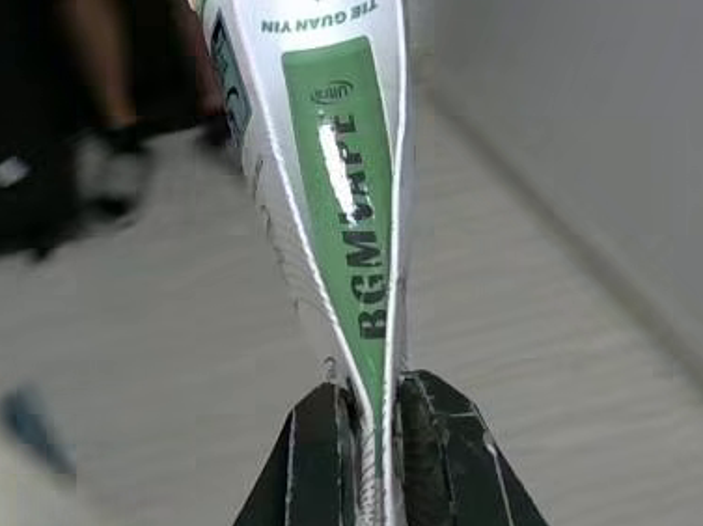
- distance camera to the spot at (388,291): 11 cm.
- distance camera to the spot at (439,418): 9 cm.
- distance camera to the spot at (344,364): 11 cm.
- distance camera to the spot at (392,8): 13 cm.
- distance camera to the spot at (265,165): 12 cm.
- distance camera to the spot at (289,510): 7 cm.
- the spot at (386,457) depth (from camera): 9 cm.
